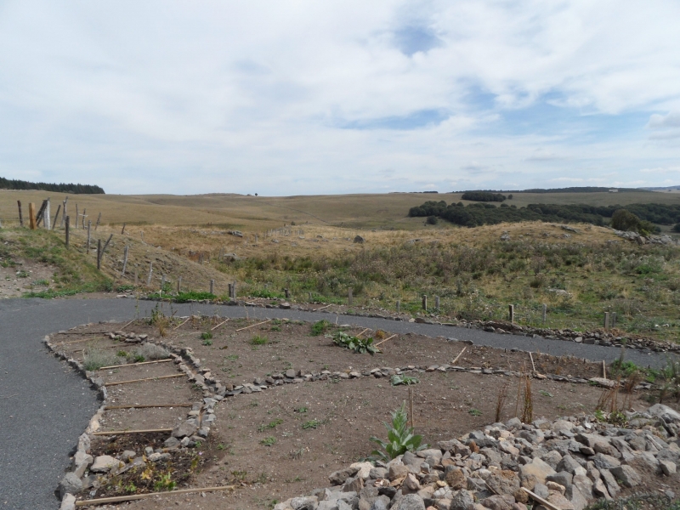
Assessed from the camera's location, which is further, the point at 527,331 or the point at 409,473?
the point at 527,331

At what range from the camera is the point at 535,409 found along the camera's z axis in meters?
6.87

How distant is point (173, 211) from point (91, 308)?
6077cm

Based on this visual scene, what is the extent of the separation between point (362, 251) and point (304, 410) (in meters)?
26.3

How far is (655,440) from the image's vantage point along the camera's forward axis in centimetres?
486

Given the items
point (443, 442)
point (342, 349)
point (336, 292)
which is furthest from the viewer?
point (336, 292)

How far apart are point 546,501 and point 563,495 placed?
25 cm

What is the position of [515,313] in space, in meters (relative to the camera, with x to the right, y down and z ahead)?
(6.01, 1.99, 15.96)

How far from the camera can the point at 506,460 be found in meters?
4.36

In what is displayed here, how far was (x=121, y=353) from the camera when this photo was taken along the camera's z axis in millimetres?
9625

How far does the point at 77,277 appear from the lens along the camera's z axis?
18.6 m

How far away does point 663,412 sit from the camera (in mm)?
5992

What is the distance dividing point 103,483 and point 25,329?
9100 millimetres

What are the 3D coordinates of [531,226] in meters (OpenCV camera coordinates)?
(15.25, -2.27, 37.09)

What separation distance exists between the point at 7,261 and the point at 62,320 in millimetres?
7221

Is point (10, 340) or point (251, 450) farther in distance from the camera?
point (10, 340)

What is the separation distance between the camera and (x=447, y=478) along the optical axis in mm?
4023

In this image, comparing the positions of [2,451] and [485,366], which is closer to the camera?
[2,451]

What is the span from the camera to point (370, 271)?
24453mm

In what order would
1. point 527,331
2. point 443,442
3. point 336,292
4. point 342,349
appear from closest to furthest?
point 443,442 < point 342,349 < point 527,331 < point 336,292

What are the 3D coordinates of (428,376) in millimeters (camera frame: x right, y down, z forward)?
(1603, 2202, 8414)

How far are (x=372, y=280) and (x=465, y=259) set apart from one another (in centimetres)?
671

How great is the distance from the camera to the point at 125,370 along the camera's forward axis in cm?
877
